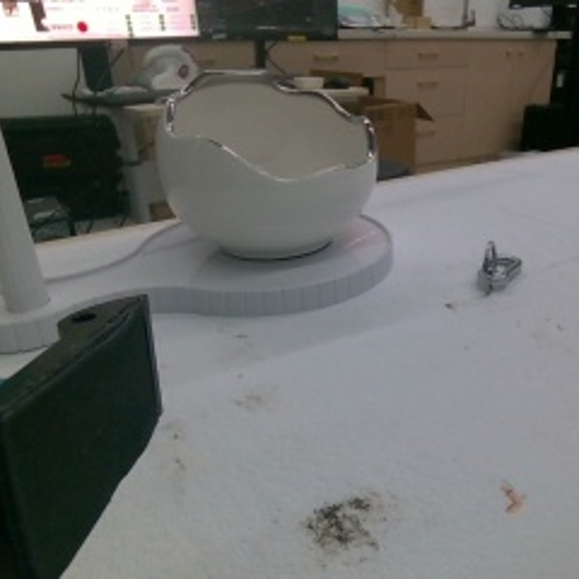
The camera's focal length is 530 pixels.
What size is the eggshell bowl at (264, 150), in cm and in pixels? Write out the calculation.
True span ≈ 12.3 cm
Edges: (158, 133), (364, 205)
Span in pixels = sqrt((364 - 158)^2 + (205 - 133)^2) = 218 px
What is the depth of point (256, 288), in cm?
28.5
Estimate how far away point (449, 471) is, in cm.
17.9
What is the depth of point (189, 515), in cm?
16.1
